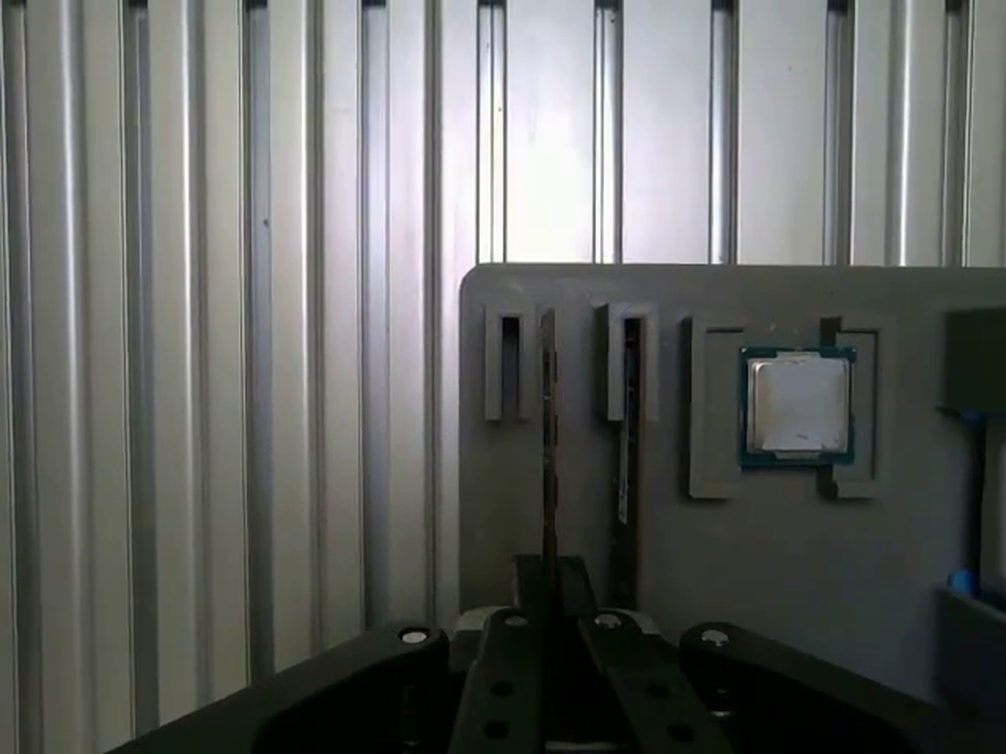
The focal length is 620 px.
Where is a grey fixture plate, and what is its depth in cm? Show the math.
Pixel: (829, 564)
Edges: (460, 477), (968, 484)
Apparent span = sqrt((968 - 460)**2 + (484 - 477)**2) = 508 px
Physical span ~ 16.9 cm
Distance = focal length * physical span / apparent span = 620 * 16.9 / 508 = 20.6 cm
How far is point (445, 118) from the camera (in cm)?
20.7
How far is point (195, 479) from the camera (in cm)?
21.0
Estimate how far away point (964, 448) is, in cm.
20.4
